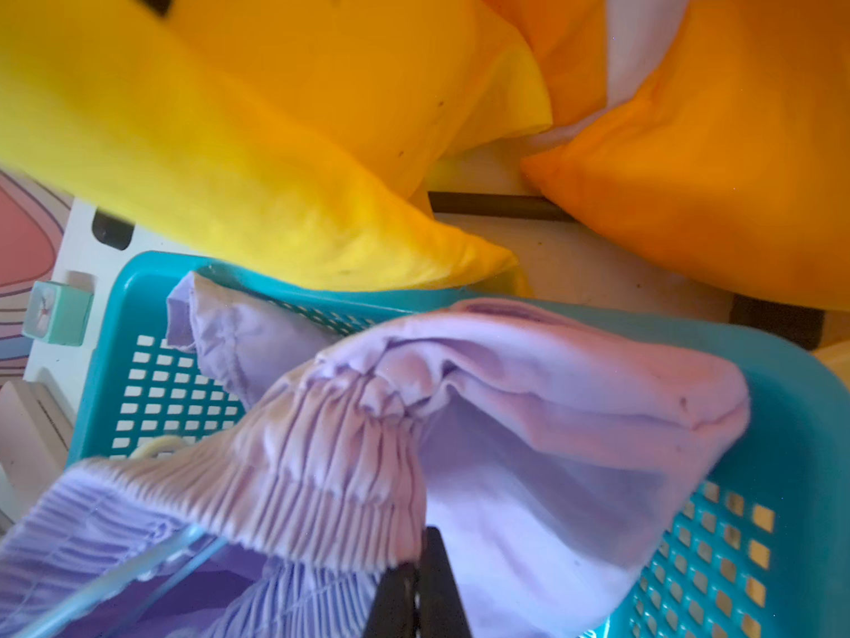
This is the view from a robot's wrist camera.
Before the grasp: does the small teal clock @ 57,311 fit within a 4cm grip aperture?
Nope.
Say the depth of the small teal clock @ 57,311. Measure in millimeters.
Its depth is about 407mm.
